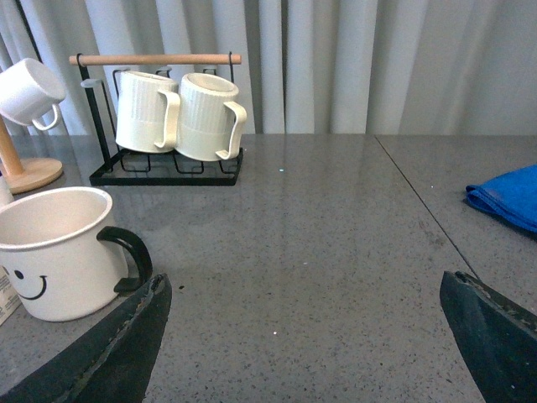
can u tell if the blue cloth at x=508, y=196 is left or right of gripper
Right, as far as I can tell.
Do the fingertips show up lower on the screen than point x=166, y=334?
No.
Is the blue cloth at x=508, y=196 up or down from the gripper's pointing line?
It's down.
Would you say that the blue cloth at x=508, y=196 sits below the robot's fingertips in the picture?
No.
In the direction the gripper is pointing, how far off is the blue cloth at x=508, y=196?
The blue cloth at x=508, y=196: 28.0 cm.
